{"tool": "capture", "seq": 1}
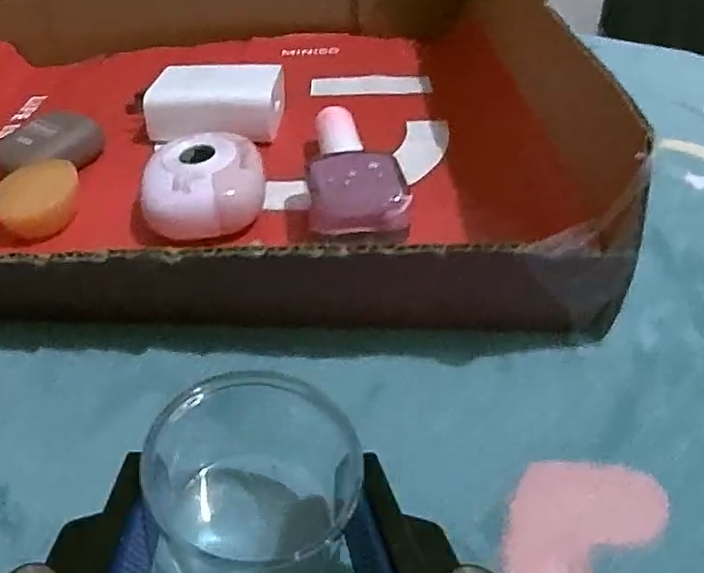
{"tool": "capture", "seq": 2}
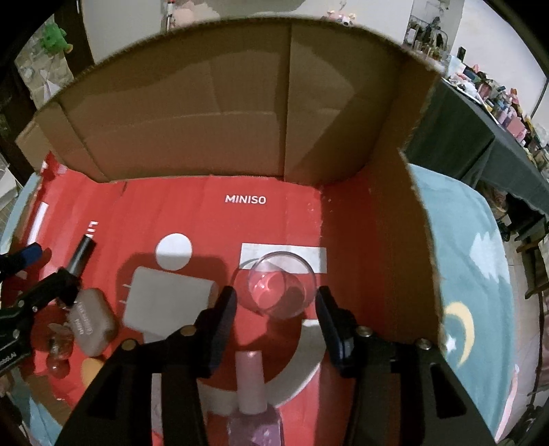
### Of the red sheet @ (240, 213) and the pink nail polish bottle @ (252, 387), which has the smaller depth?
the pink nail polish bottle

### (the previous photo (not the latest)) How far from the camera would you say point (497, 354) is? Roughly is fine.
17 centimeters

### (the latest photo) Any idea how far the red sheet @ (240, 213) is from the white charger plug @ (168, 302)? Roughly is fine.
9 centimeters

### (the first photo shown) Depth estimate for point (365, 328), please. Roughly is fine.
18 centimeters

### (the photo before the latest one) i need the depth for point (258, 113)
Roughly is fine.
25 centimeters

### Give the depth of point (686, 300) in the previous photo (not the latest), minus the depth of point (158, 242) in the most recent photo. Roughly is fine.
3 centimeters

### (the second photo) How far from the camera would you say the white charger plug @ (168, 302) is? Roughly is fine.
11 centimeters

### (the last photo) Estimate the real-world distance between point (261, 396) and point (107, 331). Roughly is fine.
12 centimeters

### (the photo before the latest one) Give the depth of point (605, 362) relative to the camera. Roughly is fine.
17 centimeters

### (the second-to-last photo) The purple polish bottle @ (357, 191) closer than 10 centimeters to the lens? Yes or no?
no

